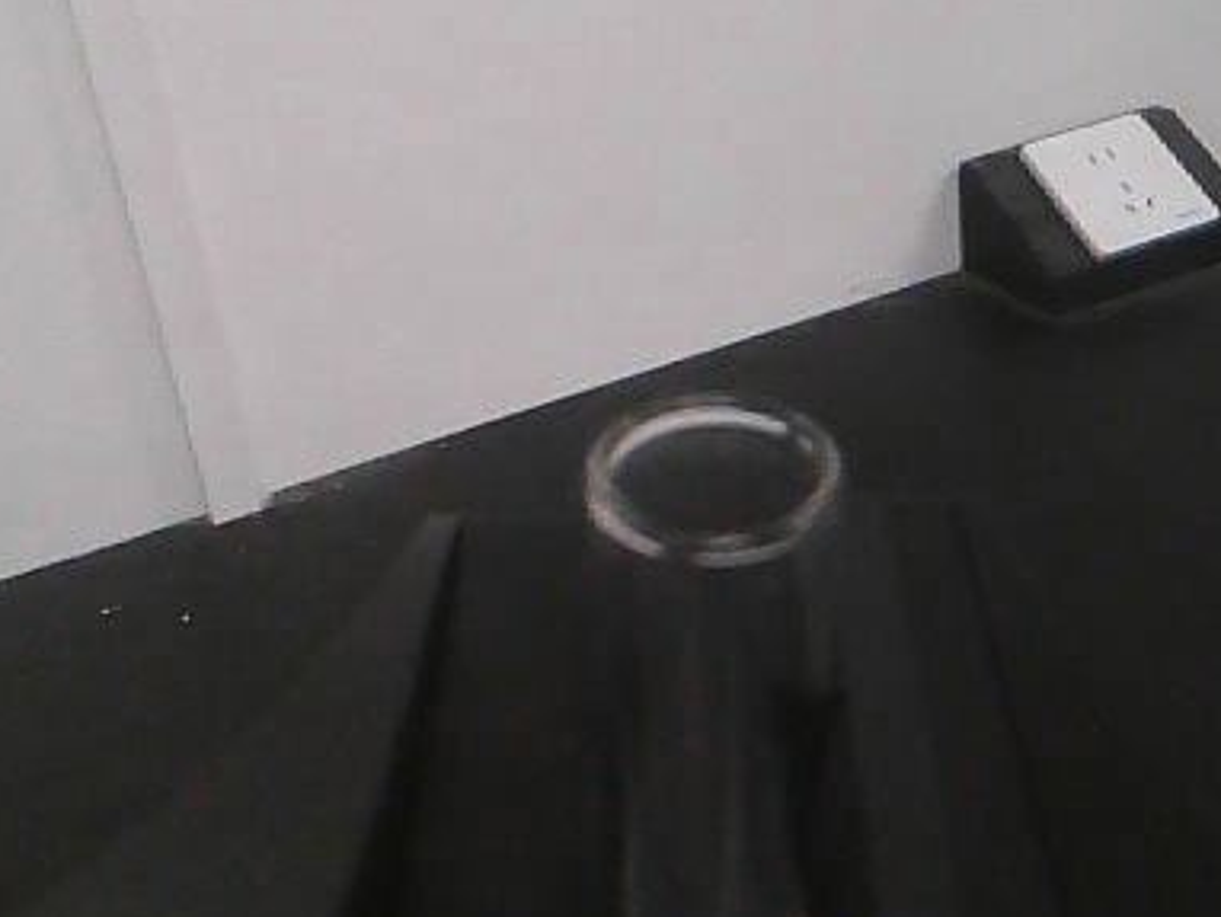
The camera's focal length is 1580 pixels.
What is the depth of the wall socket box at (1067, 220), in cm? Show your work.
Physical size ~ 15.9 cm
Endpoints: (963, 255), (1220, 169)
Size in pixels = sqrt((1220 - 963)**2 + (255 - 169)**2) = 271 px
Depth = focal length * physical size / size in pixels = 1580 * 15.9 / 271 = 92.7 cm
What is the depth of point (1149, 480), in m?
0.71
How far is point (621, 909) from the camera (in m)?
0.08
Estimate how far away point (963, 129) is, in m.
0.92
